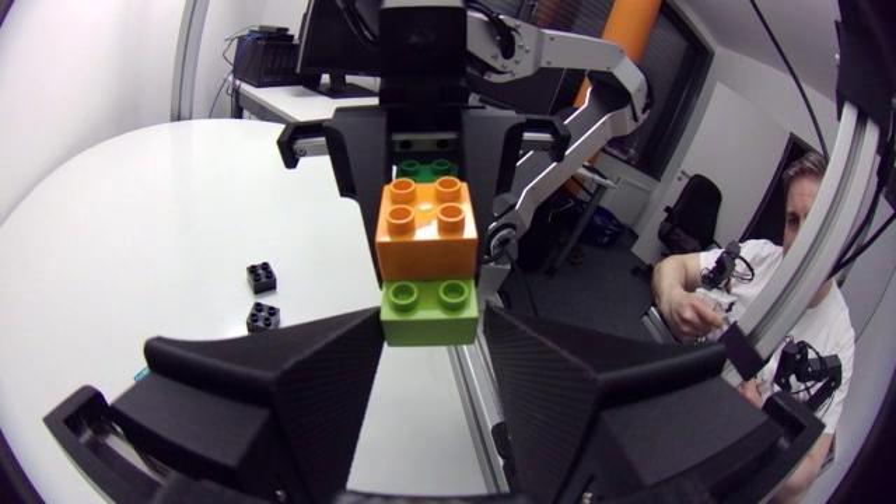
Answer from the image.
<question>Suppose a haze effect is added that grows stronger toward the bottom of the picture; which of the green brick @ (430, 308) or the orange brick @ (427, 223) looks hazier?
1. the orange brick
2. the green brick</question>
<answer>2</answer>
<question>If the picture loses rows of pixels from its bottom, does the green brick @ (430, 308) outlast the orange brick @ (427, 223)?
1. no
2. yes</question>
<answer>1</answer>
